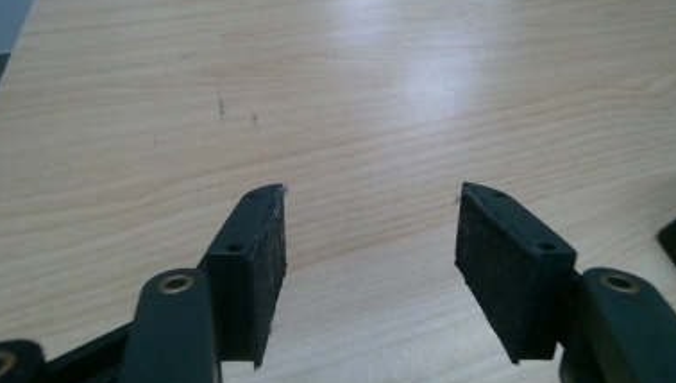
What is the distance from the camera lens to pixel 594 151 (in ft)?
0.806

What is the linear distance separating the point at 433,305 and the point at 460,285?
17 millimetres

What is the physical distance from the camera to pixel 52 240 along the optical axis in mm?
186

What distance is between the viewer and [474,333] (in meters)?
0.166

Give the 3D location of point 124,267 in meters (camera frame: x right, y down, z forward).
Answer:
(-0.100, 0.036, 0.179)

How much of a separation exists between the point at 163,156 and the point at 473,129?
0.639ft

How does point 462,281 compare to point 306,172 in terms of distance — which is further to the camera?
point 306,172

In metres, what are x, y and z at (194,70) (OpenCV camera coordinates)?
(-0.108, -0.090, 0.287)

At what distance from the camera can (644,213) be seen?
0.214m

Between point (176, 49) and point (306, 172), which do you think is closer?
point (306, 172)

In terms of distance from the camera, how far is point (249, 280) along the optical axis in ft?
0.237

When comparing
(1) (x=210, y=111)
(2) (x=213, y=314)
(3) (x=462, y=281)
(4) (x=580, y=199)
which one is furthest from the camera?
(1) (x=210, y=111)

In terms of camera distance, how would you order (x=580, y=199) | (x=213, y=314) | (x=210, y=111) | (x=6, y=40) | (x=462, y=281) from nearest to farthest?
(x=213, y=314), (x=462, y=281), (x=580, y=199), (x=210, y=111), (x=6, y=40)

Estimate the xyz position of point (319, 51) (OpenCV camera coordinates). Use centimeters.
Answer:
(-1.5, -11.3, 31.1)

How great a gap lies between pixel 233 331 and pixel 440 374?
111mm

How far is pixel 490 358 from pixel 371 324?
51 mm

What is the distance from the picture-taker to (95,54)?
0.970ft

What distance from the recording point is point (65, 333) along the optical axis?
158mm

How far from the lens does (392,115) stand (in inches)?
10.27

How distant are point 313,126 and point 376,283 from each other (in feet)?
0.378

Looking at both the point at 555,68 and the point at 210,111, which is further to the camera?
the point at 555,68

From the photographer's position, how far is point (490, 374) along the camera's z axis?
156 mm

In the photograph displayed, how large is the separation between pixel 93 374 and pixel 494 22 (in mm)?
393
